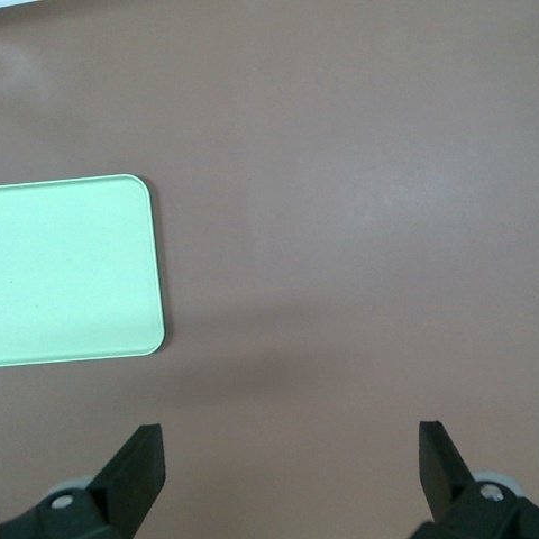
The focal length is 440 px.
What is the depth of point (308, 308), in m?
0.637
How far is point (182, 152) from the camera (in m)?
0.626
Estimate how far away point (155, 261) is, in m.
0.635
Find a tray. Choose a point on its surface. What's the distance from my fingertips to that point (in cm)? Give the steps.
Where the fingertips would meet: pixel (291, 429), depth: about 16.4 cm
Tray: pixel (60, 285), depth: about 63.9 cm
Forward = object depth - fingertip depth = 63.9 - 16.4 = 47.5 cm
Right of the fingertips: about -37.5 cm
Down from the fingertips: about -3.8 cm
Straight-line distance = sqrt(forward^2 + right^2 + down^2) = sqrt(47.5^2 + (-37.5)^2 + (-3.8)^2) = 60.6 cm
